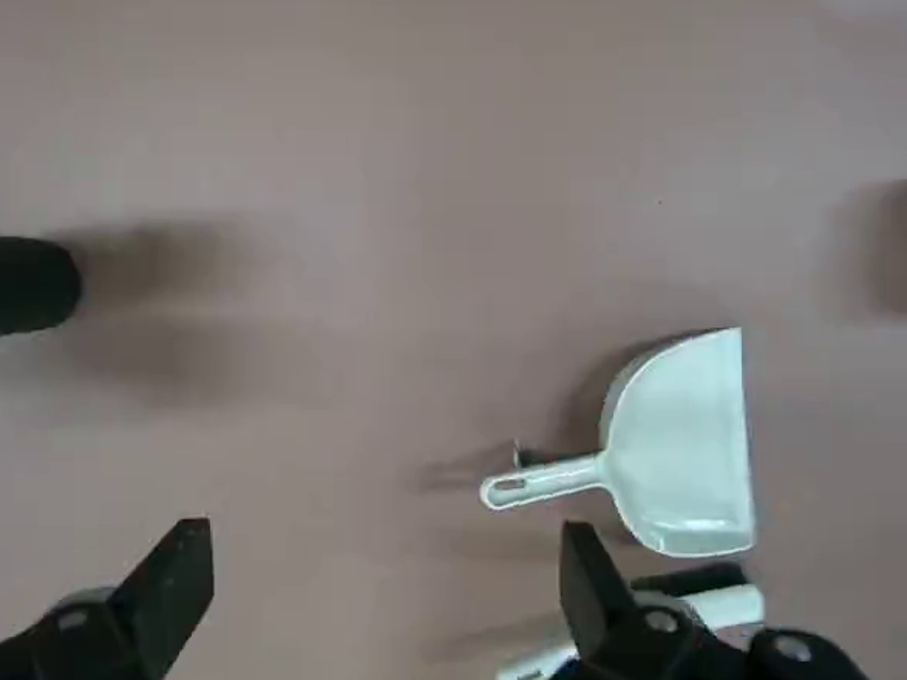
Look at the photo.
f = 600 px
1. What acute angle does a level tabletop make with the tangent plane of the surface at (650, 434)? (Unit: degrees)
1°
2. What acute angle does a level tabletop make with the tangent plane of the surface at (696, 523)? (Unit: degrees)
33°
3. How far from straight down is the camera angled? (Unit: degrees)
7°
